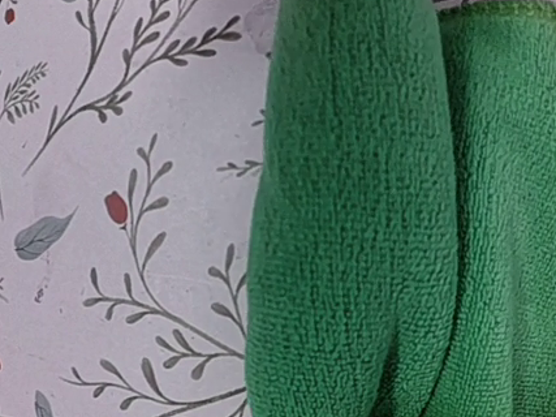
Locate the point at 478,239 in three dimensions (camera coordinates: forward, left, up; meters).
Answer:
(0.077, -0.037, -0.006)

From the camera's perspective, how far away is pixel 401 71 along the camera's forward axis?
66 millimetres

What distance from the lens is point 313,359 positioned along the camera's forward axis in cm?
6.8

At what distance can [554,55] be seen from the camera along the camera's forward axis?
0.075 metres

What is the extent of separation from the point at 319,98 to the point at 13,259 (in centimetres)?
12.8

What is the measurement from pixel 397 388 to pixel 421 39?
0.201 feet

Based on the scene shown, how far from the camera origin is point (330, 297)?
0.222ft

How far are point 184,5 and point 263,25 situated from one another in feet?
0.096

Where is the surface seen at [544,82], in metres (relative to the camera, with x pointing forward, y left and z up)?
(0.076, -0.053, 0.025)

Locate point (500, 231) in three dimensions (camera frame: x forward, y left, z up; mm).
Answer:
(77, -42, -4)

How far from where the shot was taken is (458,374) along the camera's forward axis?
77 millimetres

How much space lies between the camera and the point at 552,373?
0.084m

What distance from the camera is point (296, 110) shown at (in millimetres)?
70

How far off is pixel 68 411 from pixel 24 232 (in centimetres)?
6.3

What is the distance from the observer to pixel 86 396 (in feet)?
0.420

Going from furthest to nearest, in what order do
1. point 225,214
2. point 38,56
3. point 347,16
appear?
point 38,56, point 225,214, point 347,16

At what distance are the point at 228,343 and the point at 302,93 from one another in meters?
0.076

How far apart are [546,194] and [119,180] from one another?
0.116 metres

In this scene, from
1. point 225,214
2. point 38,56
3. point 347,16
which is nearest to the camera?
point 347,16

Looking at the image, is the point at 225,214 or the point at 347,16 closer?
the point at 347,16

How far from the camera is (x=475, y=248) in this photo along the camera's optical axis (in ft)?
0.252

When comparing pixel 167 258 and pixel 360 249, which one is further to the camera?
pixel 167 258

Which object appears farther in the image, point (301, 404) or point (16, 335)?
point (16, 335)
